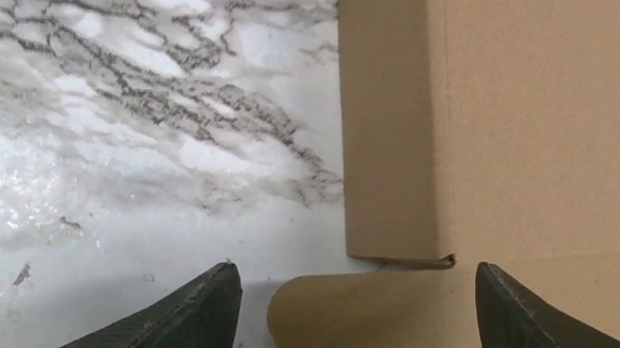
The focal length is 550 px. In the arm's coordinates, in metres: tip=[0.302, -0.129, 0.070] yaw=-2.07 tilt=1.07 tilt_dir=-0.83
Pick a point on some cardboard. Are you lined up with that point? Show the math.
Cardboard: at (582, 148)
Where the gripper would land if lowered straight down: (302, 273)
Error right in the picture: about 0.090 m
Error up in the picture: about 0.044 m
Picture right, in the arm's axes = (cos(yaw), sin(yaw)) = (cos(-2.07), sin(-2.07)) = (-0.479, -0.878)
Picture up, in the arm's axes = (-sin(yaw), cos(yaw)) = (0.878, -0.479)
Move = error right * picture right + error up * picture up = 0.090 * (-0.479, -0.878) + 0.044 * (0.878, -0.479) = (-0.004, -0.100) m
New position = tip + move = (0.302, -0.129) + (-0.004, -0.100) = (0.298, -0.229) m
Distance to move = sqrt((-0.004)^2 + (-0.100)^2) = 0.100 m
Lined up (within 0.02 m)? 0.100 >= 0.02, so no
